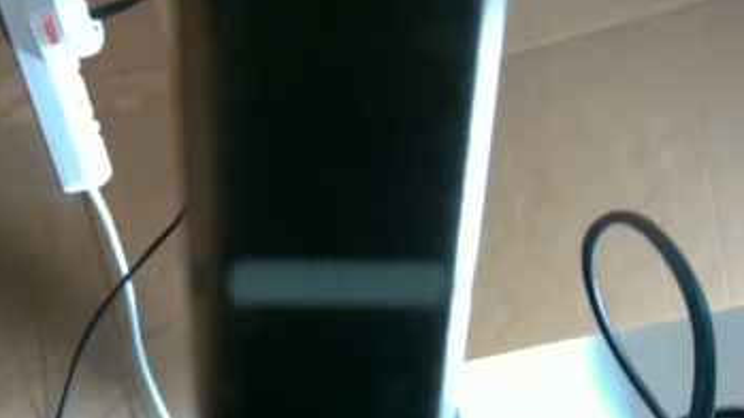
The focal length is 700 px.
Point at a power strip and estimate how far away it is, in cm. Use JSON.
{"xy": [54, 28], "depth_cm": 52.0}
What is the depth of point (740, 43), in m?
0.858
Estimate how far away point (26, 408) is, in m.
0.445
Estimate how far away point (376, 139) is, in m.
0.046
